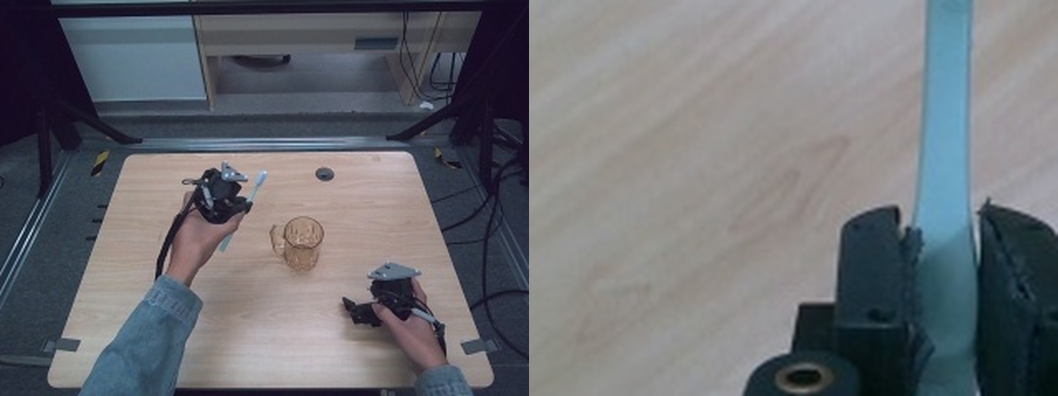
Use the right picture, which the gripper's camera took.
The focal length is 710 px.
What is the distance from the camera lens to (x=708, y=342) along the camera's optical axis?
264 mm

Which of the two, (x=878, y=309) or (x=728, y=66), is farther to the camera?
(x=728, y=66)

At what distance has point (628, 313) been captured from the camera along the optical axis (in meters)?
0.277

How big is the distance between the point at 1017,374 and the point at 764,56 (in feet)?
0.877

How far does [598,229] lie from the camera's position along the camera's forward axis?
0.298m

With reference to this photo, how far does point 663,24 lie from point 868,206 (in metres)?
0.143

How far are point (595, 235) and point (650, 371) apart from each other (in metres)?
0.065

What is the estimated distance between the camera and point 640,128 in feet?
1.052

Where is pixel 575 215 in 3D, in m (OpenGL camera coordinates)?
(-0.089, -0.008, -0.303)

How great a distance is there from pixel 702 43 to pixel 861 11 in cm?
7.6

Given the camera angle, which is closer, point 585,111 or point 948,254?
point 948,254

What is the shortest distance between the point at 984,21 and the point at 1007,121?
0.057 metres

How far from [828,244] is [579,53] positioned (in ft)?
0.530

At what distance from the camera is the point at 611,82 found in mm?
336

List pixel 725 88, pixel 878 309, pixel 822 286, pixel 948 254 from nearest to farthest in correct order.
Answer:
pixel 878 309 → pixel 948 254 → pixel 822 286 → pixel 725 88

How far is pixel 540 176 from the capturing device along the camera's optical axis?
1.039ft

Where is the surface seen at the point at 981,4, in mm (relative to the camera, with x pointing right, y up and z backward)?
(88, 89, -323)

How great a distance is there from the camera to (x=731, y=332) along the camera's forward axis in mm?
264

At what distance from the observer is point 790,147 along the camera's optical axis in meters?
0.302

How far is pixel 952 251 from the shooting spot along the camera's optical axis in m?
0.104

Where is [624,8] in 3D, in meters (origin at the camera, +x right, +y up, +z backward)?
(-0.081, 0.093, -0.360)

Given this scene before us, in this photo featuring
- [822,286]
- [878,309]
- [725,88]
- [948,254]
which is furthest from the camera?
[725,88]

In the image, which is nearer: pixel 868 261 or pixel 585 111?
pixel 868 261
